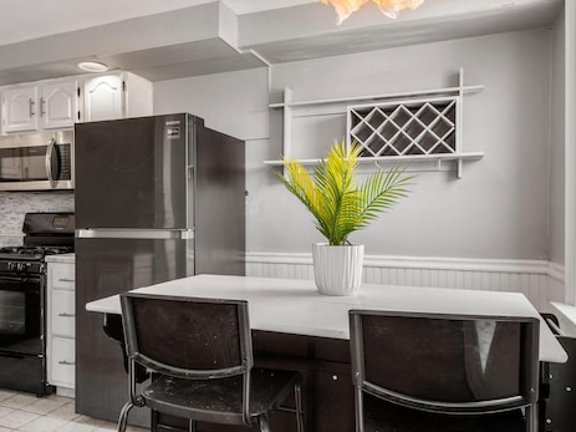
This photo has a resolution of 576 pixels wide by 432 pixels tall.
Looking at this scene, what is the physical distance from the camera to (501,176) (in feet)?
9.95

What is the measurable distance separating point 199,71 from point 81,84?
86 cm

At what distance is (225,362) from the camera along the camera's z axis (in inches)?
51.8

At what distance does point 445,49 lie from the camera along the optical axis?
3105 mm

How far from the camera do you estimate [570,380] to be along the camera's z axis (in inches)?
54.0

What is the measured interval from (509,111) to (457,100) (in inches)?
11.8

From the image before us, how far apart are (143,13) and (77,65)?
2.26ft

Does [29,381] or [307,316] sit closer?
[307,316]

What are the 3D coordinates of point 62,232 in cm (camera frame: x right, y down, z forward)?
(-174, 12, 370)

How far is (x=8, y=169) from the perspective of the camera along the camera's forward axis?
11.9 ft

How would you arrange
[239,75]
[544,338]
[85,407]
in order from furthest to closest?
[239,75] → [85,407] → [544,338]

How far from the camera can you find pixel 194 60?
3248mm

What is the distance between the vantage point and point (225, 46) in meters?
3.03

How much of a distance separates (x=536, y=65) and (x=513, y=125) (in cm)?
35

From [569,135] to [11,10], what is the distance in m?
3.10

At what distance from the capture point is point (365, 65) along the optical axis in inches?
129

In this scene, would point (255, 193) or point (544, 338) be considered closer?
point (544, 338)

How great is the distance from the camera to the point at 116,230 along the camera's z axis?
278cm

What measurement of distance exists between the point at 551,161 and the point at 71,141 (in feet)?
10.0

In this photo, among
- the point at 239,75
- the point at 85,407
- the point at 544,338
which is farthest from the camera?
the point at 239,75

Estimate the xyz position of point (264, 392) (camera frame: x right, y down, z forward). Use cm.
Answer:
(-7, 51, 144)

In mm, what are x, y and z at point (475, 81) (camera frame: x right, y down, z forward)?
(1106, -798, 3060)

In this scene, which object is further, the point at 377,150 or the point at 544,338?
the point at 377,150
